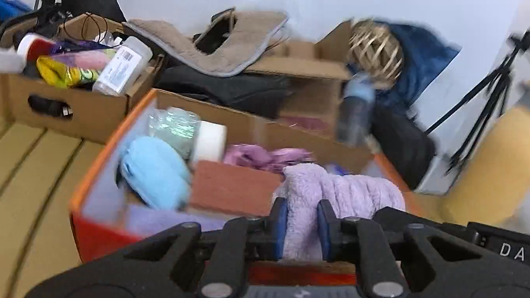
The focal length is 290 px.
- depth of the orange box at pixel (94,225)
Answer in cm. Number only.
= 13.6
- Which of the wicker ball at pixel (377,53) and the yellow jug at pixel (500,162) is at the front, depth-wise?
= yellow jug
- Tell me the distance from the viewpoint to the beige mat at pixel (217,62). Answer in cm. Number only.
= 44.6
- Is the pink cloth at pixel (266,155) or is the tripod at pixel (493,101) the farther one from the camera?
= tripod
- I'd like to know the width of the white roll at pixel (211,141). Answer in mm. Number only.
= 34
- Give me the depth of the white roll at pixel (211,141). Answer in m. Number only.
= 0.310
